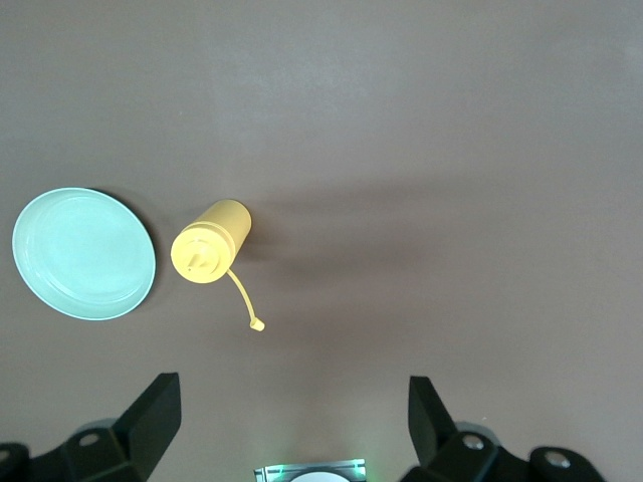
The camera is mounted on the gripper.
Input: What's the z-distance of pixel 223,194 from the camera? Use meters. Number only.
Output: 0.550
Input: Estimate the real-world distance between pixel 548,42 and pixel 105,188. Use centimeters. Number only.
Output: 62.7
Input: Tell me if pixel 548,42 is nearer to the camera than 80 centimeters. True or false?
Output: True.
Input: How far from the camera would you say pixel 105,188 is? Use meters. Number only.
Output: 0.545
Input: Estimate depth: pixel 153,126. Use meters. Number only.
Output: 0.523
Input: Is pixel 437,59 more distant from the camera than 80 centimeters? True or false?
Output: False.
